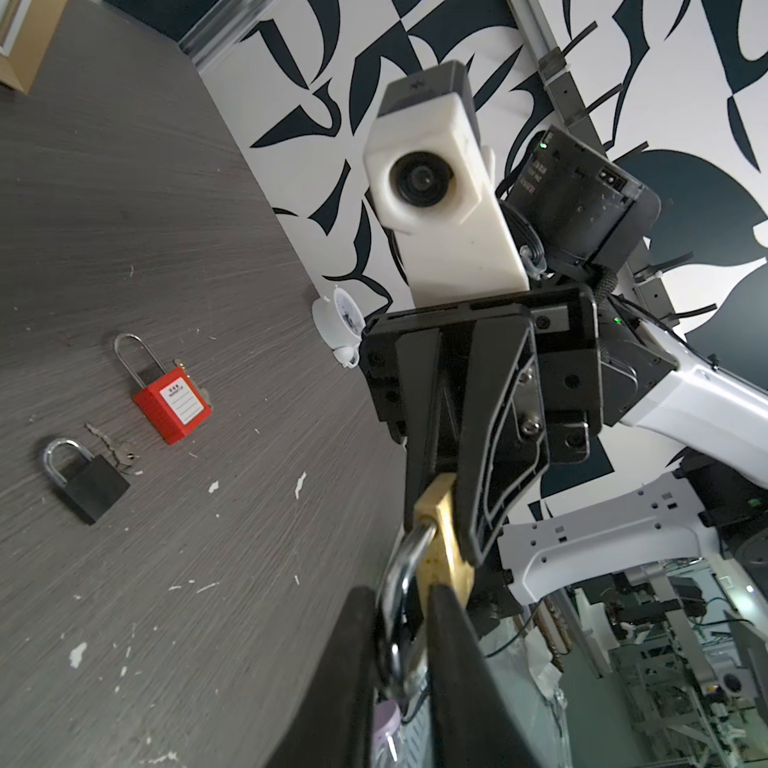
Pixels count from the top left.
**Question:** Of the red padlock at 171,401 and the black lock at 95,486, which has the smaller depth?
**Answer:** the black lock

